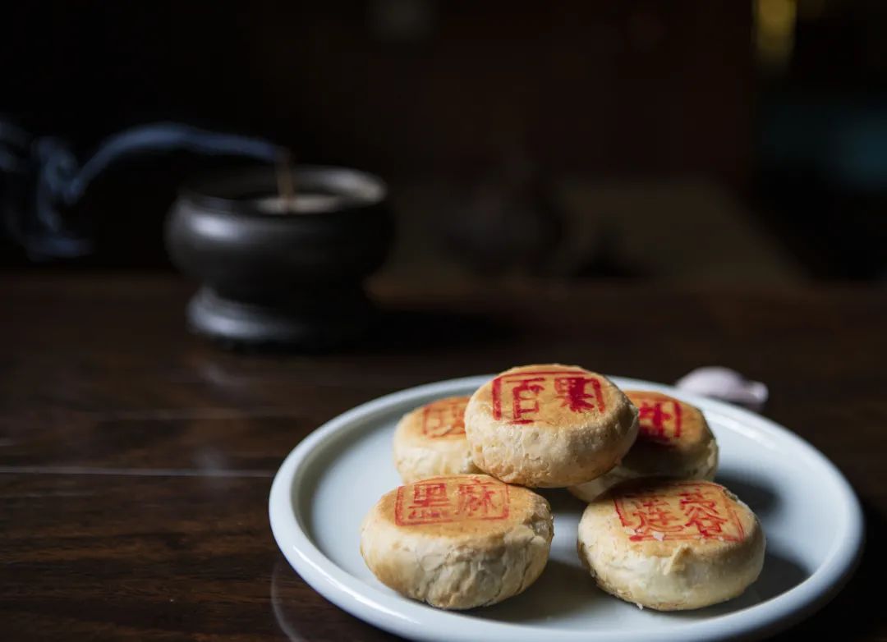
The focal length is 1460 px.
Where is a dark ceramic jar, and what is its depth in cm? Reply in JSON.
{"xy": [281, 254], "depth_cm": 69.0}
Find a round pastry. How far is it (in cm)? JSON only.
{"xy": [457, 540], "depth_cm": 44.7}
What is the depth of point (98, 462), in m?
0.585
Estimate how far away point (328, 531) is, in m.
0.503
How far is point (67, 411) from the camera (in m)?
0.640
